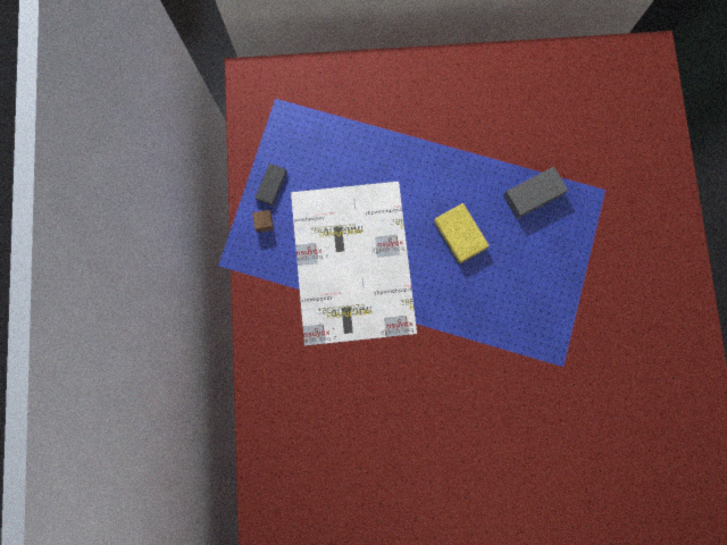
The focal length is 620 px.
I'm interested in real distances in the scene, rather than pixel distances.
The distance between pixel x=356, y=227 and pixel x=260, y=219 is 18.1 centimetres.
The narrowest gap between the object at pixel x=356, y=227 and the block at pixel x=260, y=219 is 3.9 centimetres.
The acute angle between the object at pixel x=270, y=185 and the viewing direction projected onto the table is 22 deg.
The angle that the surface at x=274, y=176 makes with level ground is 1 deg.
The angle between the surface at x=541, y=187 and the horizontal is 0 deg.
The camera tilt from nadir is 10 deg.
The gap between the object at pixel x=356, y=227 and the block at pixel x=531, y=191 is 19.7 centimetres.
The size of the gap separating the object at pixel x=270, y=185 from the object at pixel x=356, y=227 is 2.2 centimetres.
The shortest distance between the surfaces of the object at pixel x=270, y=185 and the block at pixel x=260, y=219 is 1.6 centimetres.
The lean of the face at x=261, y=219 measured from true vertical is 90 deg.
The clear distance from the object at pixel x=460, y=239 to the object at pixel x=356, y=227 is 5.8 centimetres.
